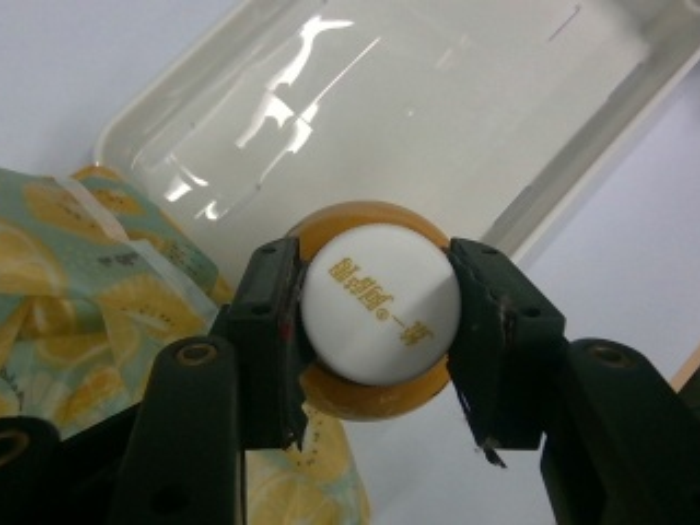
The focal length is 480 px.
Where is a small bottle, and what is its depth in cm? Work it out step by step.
Pixel: (379, 289)
Edge pixels: (303, 316), (458, 302)
Size in pixels = √((458 − 303)² + (316 − 302)²) = 156 px
Real size ≈ 3.1 cm
Depth = focal length × real size ÷ size in pixels = 480 × 3.1 ÷ 156 = 9.5 cm
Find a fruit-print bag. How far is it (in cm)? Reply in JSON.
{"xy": [38, 278], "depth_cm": 14.1}
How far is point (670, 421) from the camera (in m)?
0.058
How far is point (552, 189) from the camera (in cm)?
29.6
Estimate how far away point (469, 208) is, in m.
0.292
